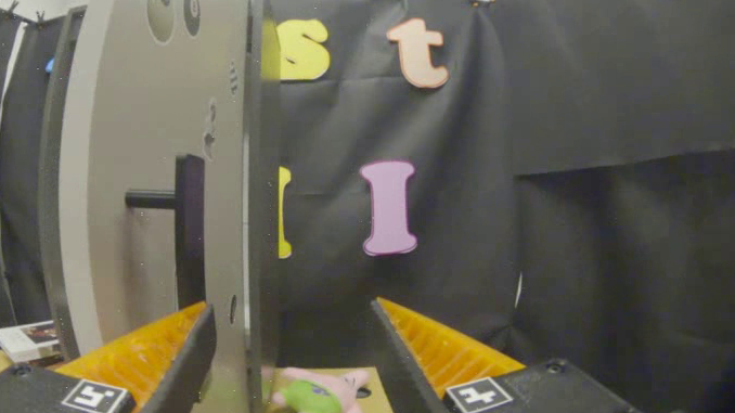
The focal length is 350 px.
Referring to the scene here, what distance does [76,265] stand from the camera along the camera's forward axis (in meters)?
0.10

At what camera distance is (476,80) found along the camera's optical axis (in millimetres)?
1032

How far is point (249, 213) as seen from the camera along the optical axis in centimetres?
44.8

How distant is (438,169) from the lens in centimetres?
103.3

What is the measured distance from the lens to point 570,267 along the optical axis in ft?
2.72

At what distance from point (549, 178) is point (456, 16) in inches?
26.32

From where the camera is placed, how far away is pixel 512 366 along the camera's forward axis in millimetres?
98

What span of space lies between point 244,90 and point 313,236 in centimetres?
65.4

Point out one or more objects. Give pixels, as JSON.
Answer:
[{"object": "shoe cabinet door", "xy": [140, 219]}, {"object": "dark bar handle", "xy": [184, 224]}]

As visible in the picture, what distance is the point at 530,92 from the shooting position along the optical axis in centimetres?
92.0

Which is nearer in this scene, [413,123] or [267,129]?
[267,129]

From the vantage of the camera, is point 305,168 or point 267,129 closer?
point 267,129

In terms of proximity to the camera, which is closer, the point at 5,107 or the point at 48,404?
the point at 48,404

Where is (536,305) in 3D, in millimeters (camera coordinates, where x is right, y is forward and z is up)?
(520, 943, -337)

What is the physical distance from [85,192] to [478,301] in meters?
1.12

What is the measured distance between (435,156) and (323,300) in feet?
1.92

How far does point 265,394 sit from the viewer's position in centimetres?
51.1

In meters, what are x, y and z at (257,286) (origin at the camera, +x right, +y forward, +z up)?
(-0.146, 0.462, -0.130)
